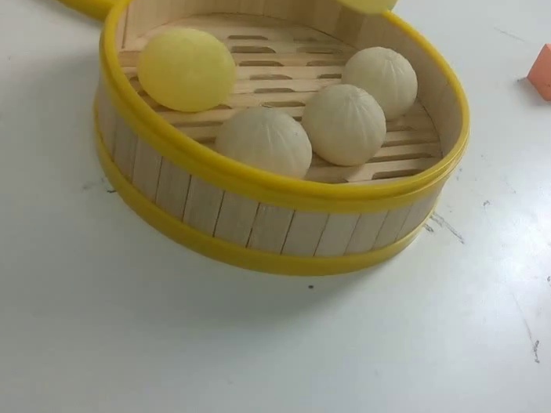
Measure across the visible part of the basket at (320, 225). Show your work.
True span ≈ 20.3 cm
Edge pixels: (101, 37), (434, 202)
Span in pixels = sqrt((434 - 101)^2 + (202 - 37)^2) = 372 px
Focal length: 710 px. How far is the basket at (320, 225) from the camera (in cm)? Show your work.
Depth = focal length * true span / span in pixels = 710 * 20.3 / 372 = 38.7 cm
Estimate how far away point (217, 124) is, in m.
0.41
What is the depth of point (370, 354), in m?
0.38
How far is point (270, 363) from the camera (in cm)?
35.3
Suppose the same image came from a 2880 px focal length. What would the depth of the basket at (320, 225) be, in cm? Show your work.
Depth = focal length * true span / span in pixels = 2880 * 20.3 / 372 = 157.2 cm
